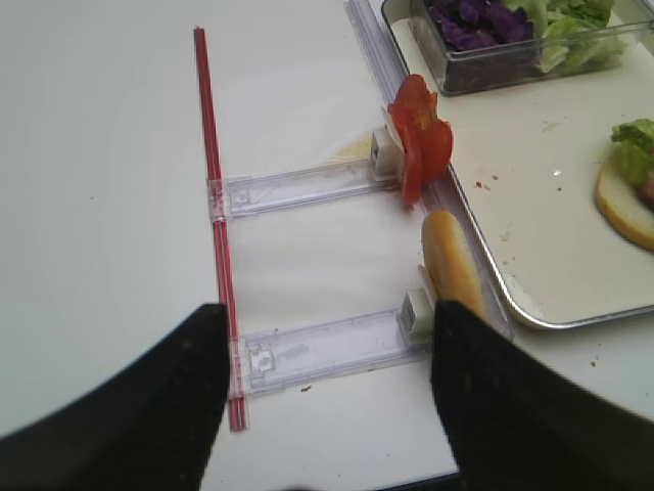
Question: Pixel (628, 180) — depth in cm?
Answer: about 38.3cm

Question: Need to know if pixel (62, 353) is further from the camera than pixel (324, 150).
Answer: nope

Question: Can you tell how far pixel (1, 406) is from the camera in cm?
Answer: about 32.3cm

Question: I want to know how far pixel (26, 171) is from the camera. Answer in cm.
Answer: about 43.0cm

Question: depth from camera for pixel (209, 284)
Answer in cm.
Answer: about 36.4cm

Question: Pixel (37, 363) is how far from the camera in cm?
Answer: about 33.8cm

